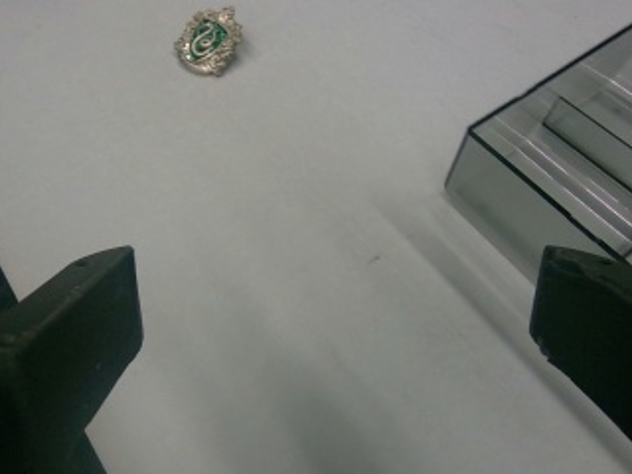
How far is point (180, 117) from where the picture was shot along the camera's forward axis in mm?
209

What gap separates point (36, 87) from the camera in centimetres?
21.7

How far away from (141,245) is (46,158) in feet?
0.231

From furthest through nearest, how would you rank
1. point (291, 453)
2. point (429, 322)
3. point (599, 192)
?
1. point (599, 192)
2. point (429, 322)
3. point (291, 453)

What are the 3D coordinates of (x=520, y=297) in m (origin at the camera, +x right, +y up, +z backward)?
(0.079, -0.023, -0.169)

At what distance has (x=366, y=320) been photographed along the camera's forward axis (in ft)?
0.535

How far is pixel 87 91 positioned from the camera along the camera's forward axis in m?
0.216

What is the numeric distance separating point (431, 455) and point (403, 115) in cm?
14.8

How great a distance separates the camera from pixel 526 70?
0.742ft

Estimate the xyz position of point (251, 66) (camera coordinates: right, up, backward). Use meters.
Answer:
(-0.034, 0.090, -0.225)

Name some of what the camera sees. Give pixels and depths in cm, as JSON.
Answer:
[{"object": "badge", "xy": [208, 40], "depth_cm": 21.8}, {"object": "box", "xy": [609, 149], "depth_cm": 20.1}]

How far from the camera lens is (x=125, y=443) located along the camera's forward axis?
0.142 metres

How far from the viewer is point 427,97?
0.216 meters

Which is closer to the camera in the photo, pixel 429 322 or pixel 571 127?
pixel 429 322

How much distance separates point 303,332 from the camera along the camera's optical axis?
160 mm

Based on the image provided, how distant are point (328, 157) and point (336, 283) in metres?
0.062

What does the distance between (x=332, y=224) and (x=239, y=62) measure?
4.31 inches

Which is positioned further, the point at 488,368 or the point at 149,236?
the point at 149,236
